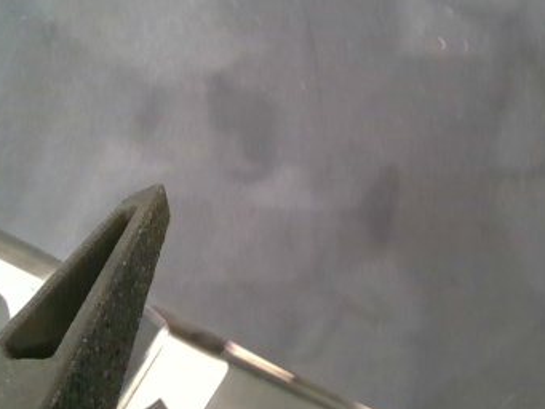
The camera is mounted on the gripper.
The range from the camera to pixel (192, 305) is thirty-one centimetres.
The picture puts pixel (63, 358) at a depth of eight centimetres.
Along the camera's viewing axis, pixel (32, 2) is twenty-three centimetres out.
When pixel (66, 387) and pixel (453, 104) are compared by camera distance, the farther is pixel (453, 104).
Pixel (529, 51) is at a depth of twenty-one centimetres.
